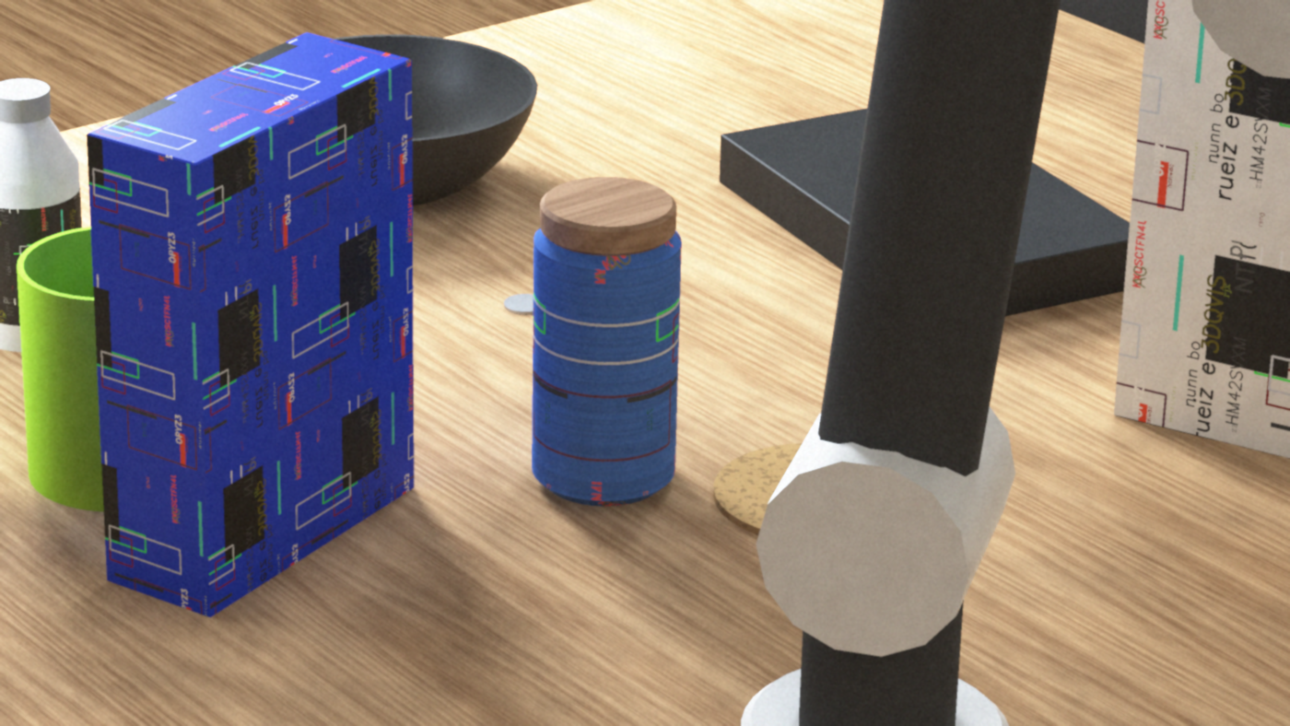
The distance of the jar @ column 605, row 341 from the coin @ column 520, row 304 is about 0.26 meters.
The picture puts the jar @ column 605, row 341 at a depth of 1.75 meters.
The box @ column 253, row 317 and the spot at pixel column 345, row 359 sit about 0.08 meters from each other.
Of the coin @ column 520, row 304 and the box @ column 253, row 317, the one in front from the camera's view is the box.
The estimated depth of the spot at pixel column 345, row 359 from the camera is 1.72 meters.
